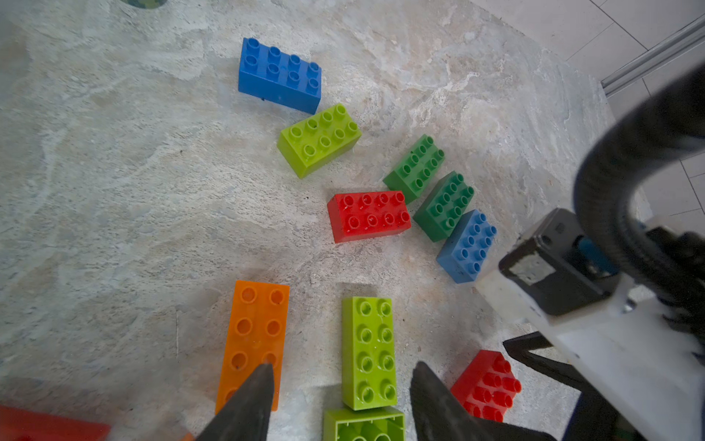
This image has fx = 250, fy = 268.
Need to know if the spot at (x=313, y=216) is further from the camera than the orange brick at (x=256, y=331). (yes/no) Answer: yes
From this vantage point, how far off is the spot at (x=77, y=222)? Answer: 13.3 cm
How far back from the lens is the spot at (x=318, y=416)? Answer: 15.2 cm
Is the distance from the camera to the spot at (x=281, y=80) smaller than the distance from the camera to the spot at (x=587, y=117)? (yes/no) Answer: yes
